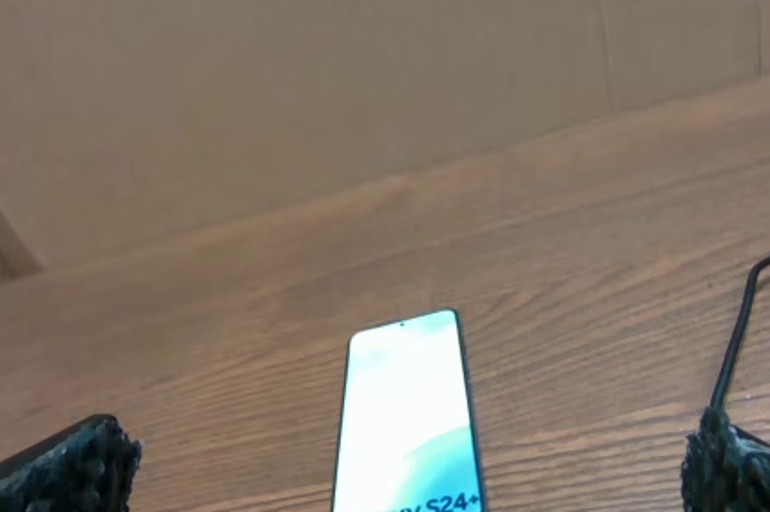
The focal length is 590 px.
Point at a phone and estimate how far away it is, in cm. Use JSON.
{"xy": [408, 503], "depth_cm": 27.1}
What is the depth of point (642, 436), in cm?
27.7
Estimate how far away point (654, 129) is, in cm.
54.4
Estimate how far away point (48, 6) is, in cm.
55.1
